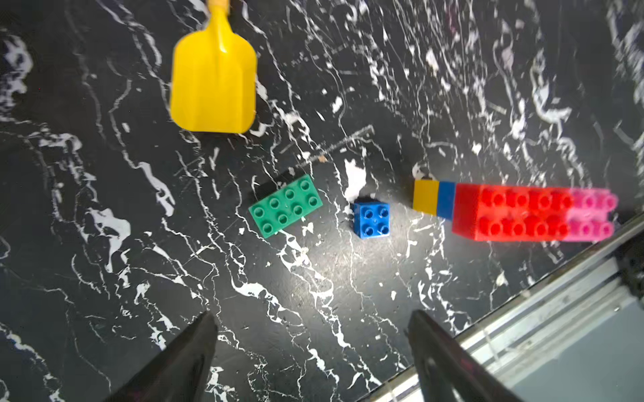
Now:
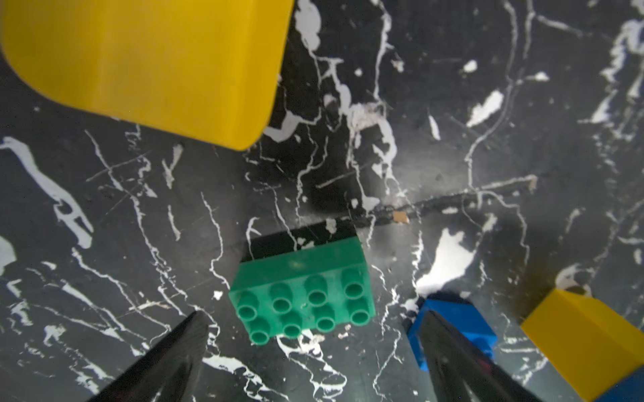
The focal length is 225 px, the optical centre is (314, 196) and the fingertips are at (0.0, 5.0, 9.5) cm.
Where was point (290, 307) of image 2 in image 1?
[279, 205]
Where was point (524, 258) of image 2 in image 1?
[390, 166]
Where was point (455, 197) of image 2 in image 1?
[343, 143]
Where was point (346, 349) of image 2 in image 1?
[324, 255]
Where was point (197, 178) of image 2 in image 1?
[225, 162]
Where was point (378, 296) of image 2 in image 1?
[328, 207]
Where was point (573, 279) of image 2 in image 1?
[420, 172]
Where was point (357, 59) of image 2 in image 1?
[282, 98]
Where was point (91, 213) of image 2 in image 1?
[174, 193]
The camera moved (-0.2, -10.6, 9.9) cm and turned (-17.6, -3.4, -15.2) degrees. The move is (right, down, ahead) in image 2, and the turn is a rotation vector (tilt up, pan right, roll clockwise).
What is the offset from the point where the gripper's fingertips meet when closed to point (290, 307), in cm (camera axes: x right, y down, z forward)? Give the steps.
In image 1: (279, 205)
Lens distortion: small
Corrected for the turn = (279, 205) rotated by (17.6, 3.4, 15.2) degrees = (300, 127)
Shift in y = 127 - 307 = -180 px
Pixels from centre = 127 - 196 = -69 px
Depth = (focal length · move down - pixels from centre · move ahead) / shift = (225 · (-10.6) - (-69) · 9.9) / (-180) = (-2385 - (-683.1)) / (-180) = -1701.9 / (-180) = 9.5 cm
Right of the camera ≈ -1.0 cm
Down from the camera ≈ 4.4 cm
From the fingertips = (right, down, depth) - fingertips = (-1.0, 4.4, 9.5) - (0.0, 5.0, 9.5) = (-1.0, -0.6, 0.0) cm
Between the fingers? yes
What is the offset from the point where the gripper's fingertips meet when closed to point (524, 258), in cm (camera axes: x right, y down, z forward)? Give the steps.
In image 1: (390, 166)
Lens distortion: small
Corrected for the turn = (390, 166) rotated by (17.6, 3.4, 15.2) degrees = (428, 116)
Shift in y = 116 - 258 = -142 px
Pixels from centre = 116 - 196 = -80 px
Depth = (focal length · move down - pixels from centre · move ahead) / shift = (225 · (-10.6) - (-80) · 9.9) / (-142) = (-2385 - (-792)) / (-142) = -1593 / (-142) = 11.2 cm
Right of the camera ≈ 10.5 cm
Down from the camera ≈ 2.9 cm
From the fingertips = (right, down, depth) - fingertips = (10.5, 2.9, 11.2) - (0.0, 5.0, 9.5) = (10.5, -2.1, 1.7) cm
Between the fingers? no
